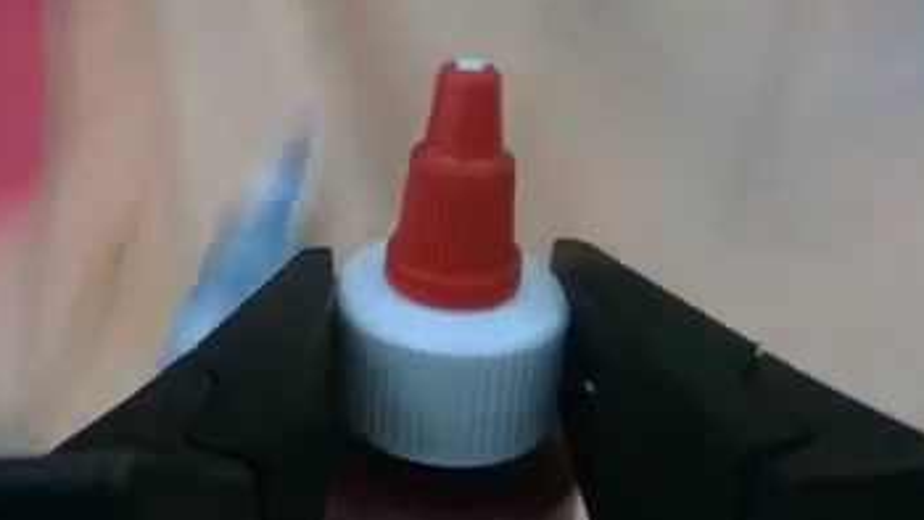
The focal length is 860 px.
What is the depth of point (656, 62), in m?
0.37
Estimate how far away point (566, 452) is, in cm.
9.4
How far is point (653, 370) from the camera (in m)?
0.07
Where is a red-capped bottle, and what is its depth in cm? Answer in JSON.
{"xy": [452, 492], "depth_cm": 9.0}
